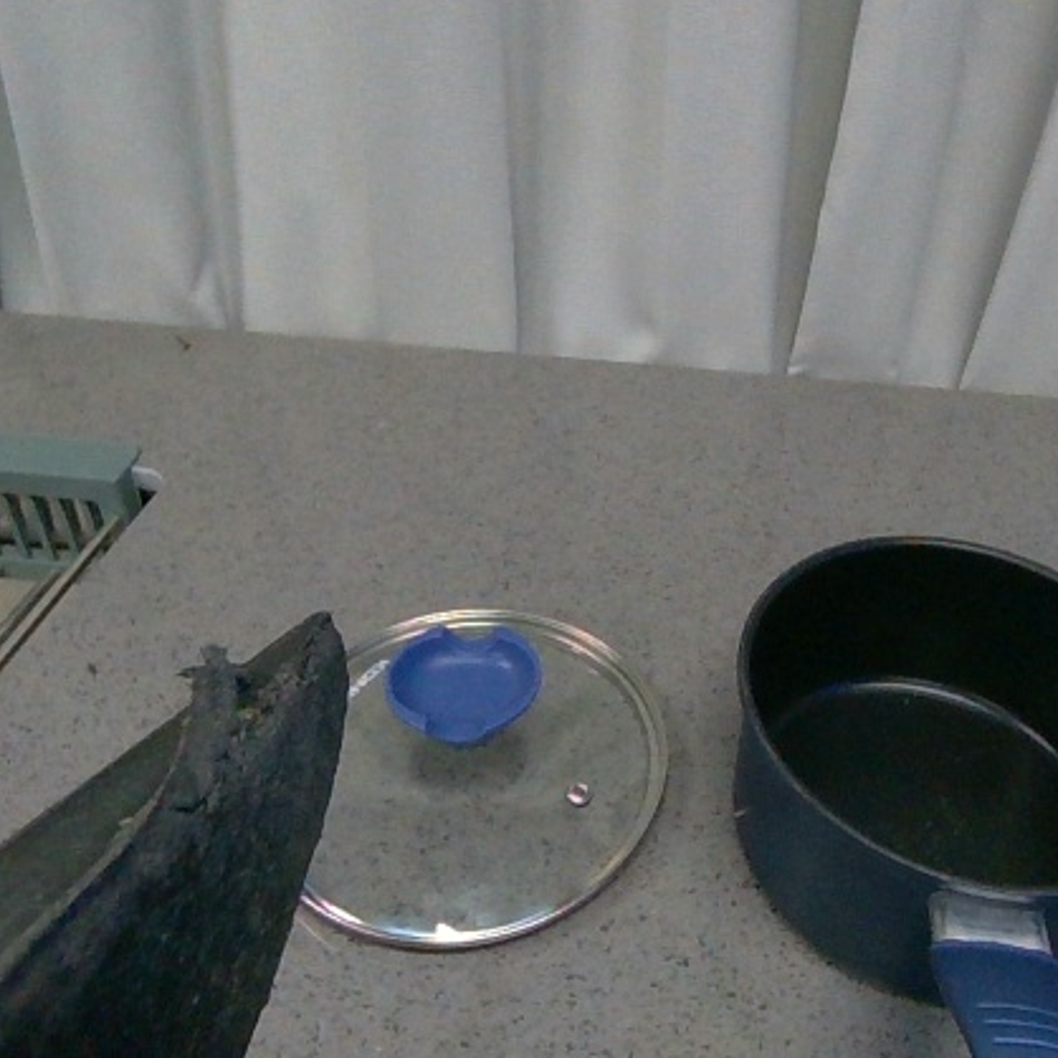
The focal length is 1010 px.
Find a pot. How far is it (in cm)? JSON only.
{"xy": [968, 765], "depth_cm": 43.3}
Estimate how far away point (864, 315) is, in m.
0.705
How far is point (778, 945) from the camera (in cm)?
36.6
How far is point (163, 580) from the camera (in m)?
0.517
